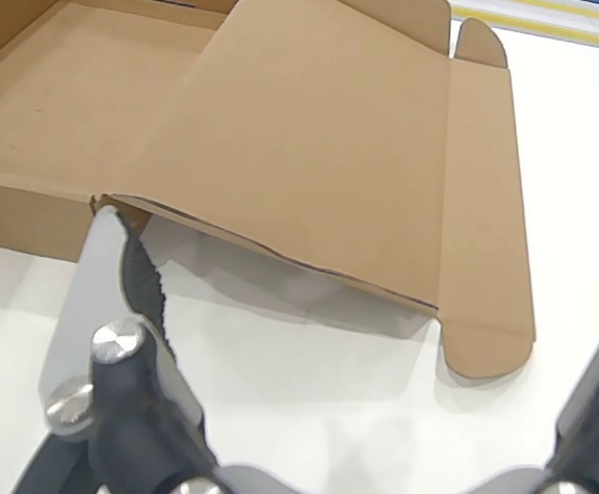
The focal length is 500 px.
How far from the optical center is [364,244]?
30.5 cm

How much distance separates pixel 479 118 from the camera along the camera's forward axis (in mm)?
426

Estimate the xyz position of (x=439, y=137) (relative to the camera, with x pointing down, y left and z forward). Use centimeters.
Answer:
(-9.0, -11.7, 40.0)

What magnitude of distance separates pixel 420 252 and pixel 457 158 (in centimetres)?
11.7

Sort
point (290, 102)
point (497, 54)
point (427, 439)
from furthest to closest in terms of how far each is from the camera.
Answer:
1. point (497, 54)
2. point (290, 102)
3. point (427, 439)

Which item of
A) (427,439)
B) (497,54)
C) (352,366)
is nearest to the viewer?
(427,439)

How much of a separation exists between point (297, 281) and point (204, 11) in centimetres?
33.9

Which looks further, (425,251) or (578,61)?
(578,61)

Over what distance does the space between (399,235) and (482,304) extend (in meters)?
0.07

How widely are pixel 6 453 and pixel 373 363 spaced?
0.625 feet

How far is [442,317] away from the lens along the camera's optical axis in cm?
30.8

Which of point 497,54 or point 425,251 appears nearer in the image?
point 425,251

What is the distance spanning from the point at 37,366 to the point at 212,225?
0.12m

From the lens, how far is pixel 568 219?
36.6 centimetres

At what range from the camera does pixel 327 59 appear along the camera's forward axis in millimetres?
405

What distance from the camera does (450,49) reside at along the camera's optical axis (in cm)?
49.3

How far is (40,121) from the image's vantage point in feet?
1.35

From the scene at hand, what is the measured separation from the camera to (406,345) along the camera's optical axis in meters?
0.31

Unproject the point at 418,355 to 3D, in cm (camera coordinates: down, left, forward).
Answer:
(6.6, -7.3, 30.4)

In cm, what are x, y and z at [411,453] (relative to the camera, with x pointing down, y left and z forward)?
(11.0, -6.0, 27.1)

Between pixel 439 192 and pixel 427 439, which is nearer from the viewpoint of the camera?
pixel 427 439

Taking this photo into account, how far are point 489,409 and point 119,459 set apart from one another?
255 mm

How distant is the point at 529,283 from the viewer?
1.076 ft
